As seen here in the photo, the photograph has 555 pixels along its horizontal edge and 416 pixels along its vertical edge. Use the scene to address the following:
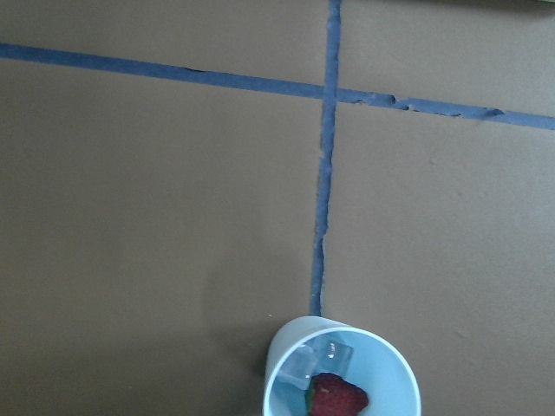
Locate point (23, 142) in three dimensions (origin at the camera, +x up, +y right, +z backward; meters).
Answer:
(0.045, -0.167, -0.265)

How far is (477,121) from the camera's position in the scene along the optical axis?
30.2 centimetres

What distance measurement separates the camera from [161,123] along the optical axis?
0.904ft

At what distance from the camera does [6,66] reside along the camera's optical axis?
26.6 cm

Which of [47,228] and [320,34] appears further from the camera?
[320,34]

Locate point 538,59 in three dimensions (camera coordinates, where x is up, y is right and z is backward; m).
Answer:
(0.117, 0.202, -0.311)

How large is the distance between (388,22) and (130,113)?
198 millimetres

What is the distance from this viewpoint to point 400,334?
0.936 feet

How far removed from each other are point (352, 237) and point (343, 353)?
7.8 cm

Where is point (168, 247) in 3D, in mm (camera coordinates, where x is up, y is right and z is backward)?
(-25, -73, -271)

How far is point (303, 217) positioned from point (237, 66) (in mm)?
116

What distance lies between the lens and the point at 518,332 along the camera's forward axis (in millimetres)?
295

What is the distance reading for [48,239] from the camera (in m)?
0.26

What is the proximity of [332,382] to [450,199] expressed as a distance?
156 mm

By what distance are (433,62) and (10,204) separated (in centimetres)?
31.1

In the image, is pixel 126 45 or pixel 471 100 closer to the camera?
pixel 126 45

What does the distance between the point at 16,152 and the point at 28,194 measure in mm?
29

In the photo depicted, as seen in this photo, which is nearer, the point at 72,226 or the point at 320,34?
the point at 72,226

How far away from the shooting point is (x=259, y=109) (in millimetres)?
284

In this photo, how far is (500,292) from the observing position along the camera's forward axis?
0.971 feet

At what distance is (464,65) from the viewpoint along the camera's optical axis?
304 mm
